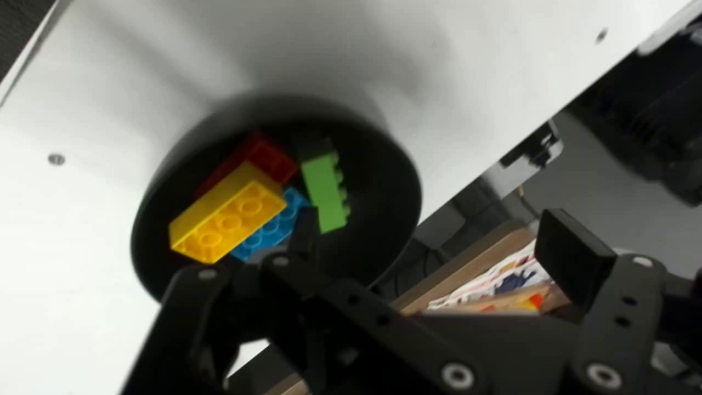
How far do you reckon the red Lego at (259, 151) is from the blue Lego at (271, 233)?

approx 0.064 m

Can the hand, opened 0.06 m, get around the yellow Lego at (239, 204)? Write 1 for yes and 0 for no.

1

Measure the yellow Lego at (239, 204) for me, longest side.

Looks like 0.067 m.

Checking: how far is the yellow Lego at (239, 204) from my camera right now?

Close to 0.222 m.

How far is the blue Lego at (271, 233) from where the picture was taken?

It's about 0.275 m away.

